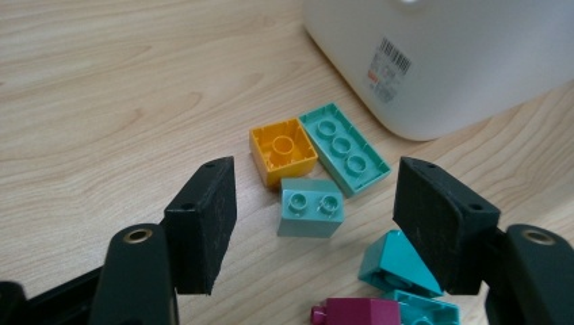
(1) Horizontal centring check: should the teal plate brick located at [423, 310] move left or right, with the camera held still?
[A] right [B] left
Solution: B
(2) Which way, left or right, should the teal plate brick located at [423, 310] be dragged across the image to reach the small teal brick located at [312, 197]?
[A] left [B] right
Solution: A
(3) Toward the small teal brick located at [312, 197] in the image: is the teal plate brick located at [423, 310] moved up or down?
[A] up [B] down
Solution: A
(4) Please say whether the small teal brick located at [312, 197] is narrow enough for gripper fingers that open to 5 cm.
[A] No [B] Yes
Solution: B
